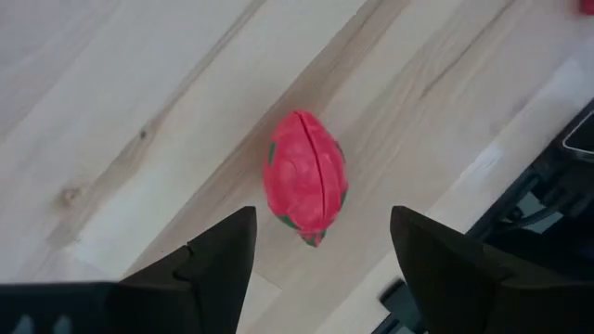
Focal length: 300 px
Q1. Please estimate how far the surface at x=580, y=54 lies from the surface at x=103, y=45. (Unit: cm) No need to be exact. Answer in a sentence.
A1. The distance of the surface at x=580, y=54 from the surface at x=103, y=45 is about 32 cm.

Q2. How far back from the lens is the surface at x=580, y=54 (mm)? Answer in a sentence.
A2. The distance from the camera to the surface at x=580, y=54 is 224 mm.

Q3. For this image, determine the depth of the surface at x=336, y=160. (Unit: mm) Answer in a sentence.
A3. The range from the camera to the surface at x=336, y=160 is 153 mm.

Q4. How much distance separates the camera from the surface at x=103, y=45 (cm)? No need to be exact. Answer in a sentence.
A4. Measured from the camera, the surface at x=103, y=45 is 16 cm away.

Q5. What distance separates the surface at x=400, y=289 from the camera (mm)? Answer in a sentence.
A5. In camera coordinates, the surface at x=400, y=289 has a depth of 235 mm.

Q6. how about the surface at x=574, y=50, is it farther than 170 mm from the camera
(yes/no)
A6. yes

